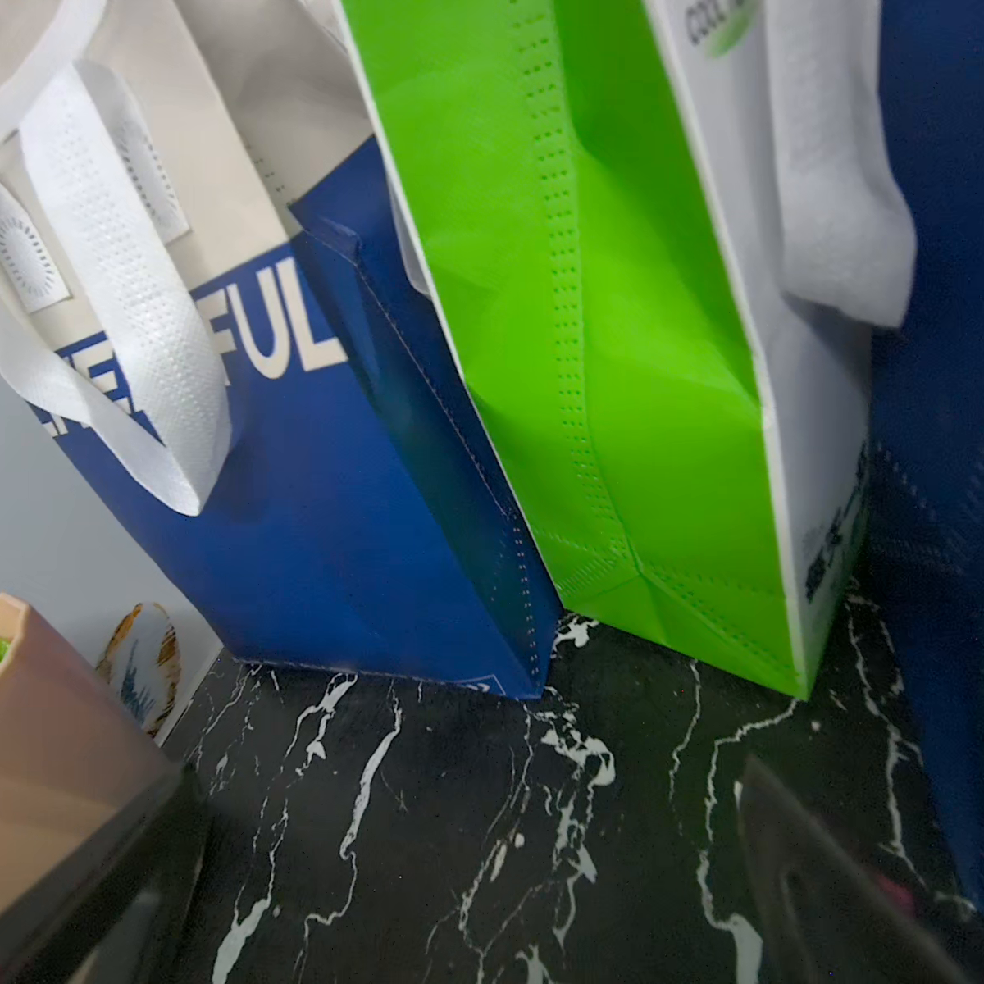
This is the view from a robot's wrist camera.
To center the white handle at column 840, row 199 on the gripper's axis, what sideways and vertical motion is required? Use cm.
7.2 cm right and 8.5 cm up
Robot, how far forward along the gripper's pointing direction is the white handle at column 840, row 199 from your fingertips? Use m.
0.059 m
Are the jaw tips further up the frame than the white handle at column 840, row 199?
no
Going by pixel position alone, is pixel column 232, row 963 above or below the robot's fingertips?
below
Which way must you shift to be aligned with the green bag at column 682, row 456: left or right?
right
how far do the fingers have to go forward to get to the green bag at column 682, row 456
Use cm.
6.5 cm
